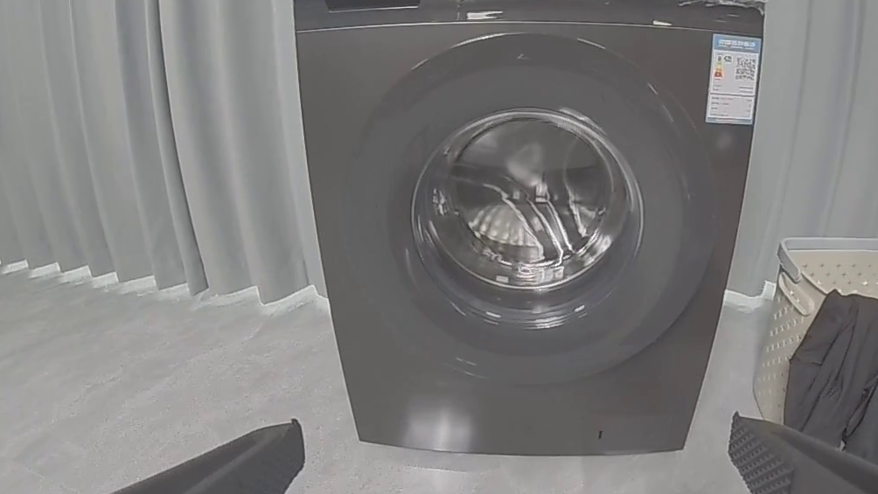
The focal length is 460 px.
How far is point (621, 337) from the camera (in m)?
0.600
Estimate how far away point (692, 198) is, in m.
0.534
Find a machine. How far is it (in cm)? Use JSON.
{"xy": [533, 100], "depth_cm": 51.8}
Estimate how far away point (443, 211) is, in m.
0.619
